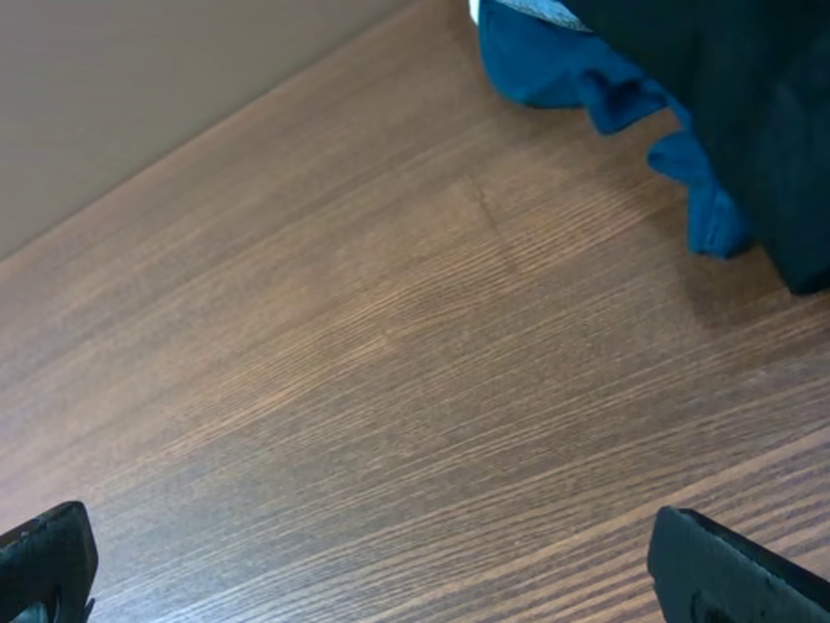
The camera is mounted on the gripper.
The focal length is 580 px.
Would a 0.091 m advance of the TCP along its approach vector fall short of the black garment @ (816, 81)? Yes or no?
yes
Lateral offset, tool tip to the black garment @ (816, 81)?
0.14 m right
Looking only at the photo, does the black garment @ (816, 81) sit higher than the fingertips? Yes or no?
yes
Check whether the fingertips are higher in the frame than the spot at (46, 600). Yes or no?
yes
